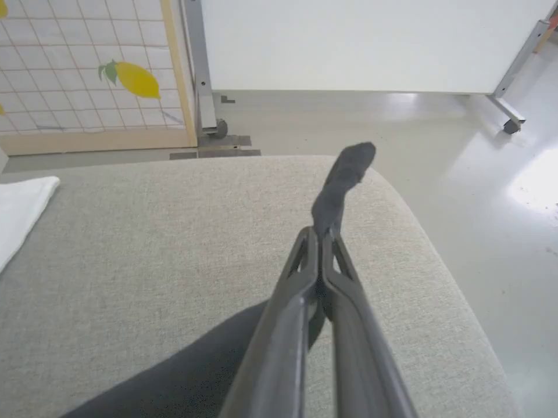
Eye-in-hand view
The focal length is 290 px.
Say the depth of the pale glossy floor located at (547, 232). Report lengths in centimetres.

The pale glossy floor located at (547, 232) sits about 79.0 centimetres away.

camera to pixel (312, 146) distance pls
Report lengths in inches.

About 37.7 inches from the camera.

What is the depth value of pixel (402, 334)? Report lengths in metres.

0.220 metres or so.

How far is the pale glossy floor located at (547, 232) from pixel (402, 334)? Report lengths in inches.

36.4 inches or so.

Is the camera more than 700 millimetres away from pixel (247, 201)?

Nope

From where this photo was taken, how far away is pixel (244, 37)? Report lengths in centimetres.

81.9 centimetres, roughly.

